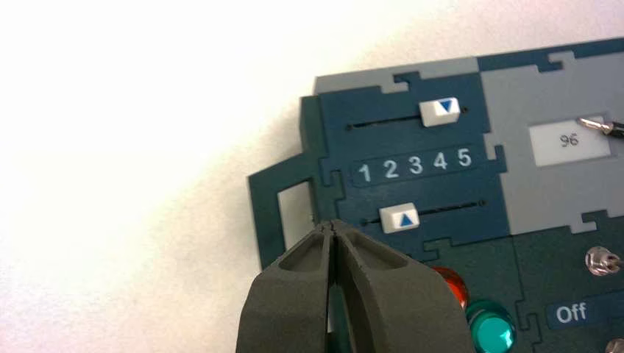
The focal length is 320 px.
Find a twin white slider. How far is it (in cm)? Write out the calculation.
Pixel: (440, 110)
Edge pixels: (421, 115), (459, 108)
Size in the image = sqrt((459 - 421)**2 + (115 - 108)**2) = 39 px
Actual size ~ 2.0 cm
Distance from the camera = focal length * actual size / size in the image = 320 * 2.0 / 39 = 16.4 cm
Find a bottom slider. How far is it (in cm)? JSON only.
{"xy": [399, 218], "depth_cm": 16.8}
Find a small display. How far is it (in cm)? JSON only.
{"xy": [568, 142], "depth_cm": 19.3}
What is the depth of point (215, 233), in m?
0.264
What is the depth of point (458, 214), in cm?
18.5
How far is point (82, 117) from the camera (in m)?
0.262
